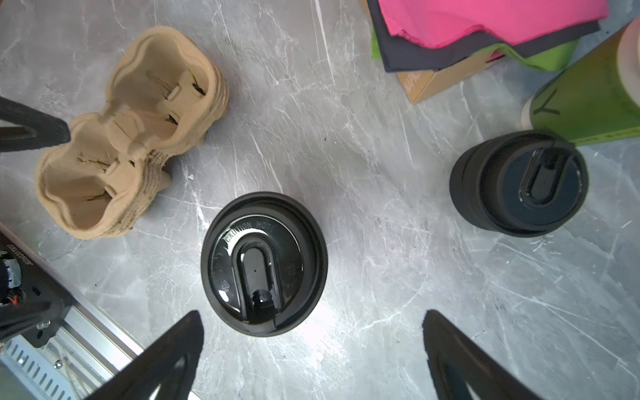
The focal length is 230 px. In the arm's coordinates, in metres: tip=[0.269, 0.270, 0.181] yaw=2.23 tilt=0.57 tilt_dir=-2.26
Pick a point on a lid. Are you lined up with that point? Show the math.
Lid: at (265, 247)
Where the gripper would land: (320, 284)
Offset right in the image ≈ -0.034 m
Offset up in the image ≈ 0.023 m
Image right, in the arm's axes = (cos(yaw), sin(yaw)) = (cos(2.23), sin(2.23)) = (-0.612, 0.790)
Image up, in the arm's axes = (-sin(yaw), cos(yaw)) = (-0.790, -0.612)
Move = offset right × image right + offset up × image up = -0.034 × (-0.612, 0.790) + 0.023 × (-0.790, -0.612) = (0.003, -0.041) m
Target = tip + move = (0.269, 0.270) + (0.003, -0.041) = (0.272, 0.229) m
Distance to move = √(0.003² + (-0.041)²) = 0.041 m
Lined up (within 0.02 m)? 0.041 ≥ 0.02, so no
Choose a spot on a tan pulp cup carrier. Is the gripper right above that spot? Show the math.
Tan pulp cup carrier: at (101, 177)
Where the gripper would land: (320, 284)
Offset right in the image ≈ -0.265 m
Offset up in the image ≈ 0.083 m
Image right, in the arm's axes = (cos(yaw), sin(yaw)) = (cos(2.23), sin(2.23)) = (-0.612, 0.790)
Image up, in the arm's axes = (-sin(yaw), cos(yaw)) = (-0.790, -0.612)
Move = offset right × image right + offset up × image up = -0.265 × (-0.612, 0.790) + 0.083 × (-0.790, -0.612) = (0.097, -0.260) m
Target = tip + move = (0.269, 0.270) + (0.097, -0.260) = (0.366, 0.010) m
Distance to move = √(0.097² + (-0.260)²) = 0.278 m
Lined up (within 0.02 m)? 0.278 ≥ 0.02, so no
